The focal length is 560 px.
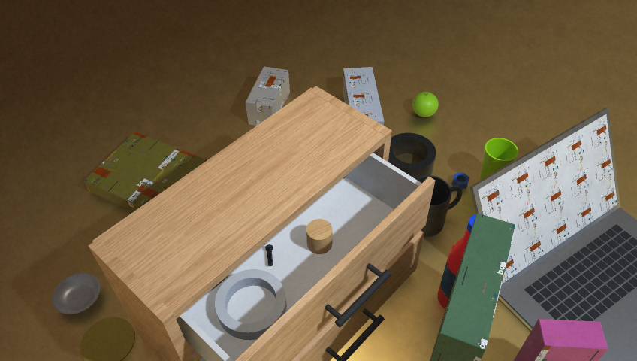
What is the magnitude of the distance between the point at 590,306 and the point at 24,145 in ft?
4.11

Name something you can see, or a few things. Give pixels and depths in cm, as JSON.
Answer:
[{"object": "cylinder", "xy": [319, 236], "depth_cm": 88.0}, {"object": "coaster", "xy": [108, 340], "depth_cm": 97.7}, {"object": "cup", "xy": [499, 152], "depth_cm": 117.0}]

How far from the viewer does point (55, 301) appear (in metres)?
1.01

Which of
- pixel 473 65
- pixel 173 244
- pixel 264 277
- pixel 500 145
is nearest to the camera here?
pixel 173 244

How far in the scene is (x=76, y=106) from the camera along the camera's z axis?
1.39 m

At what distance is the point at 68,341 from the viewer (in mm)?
980

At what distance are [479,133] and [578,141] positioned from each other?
28.9cm

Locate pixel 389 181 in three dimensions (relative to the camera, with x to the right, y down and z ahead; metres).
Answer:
(0.118, 0.002, 0.927)

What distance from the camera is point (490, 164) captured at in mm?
1129

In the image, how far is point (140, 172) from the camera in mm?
1195

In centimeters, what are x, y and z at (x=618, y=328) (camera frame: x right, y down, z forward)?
(52.2, 25.7, 96.9)

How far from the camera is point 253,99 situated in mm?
1292

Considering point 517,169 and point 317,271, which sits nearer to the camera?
point 317,271

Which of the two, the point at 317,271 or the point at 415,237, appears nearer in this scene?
the point at 317,271

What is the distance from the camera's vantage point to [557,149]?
1021 millimetres

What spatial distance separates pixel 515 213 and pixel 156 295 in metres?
0.64

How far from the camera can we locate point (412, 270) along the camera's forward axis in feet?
3.38

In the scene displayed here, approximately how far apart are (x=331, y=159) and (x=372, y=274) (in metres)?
0.19
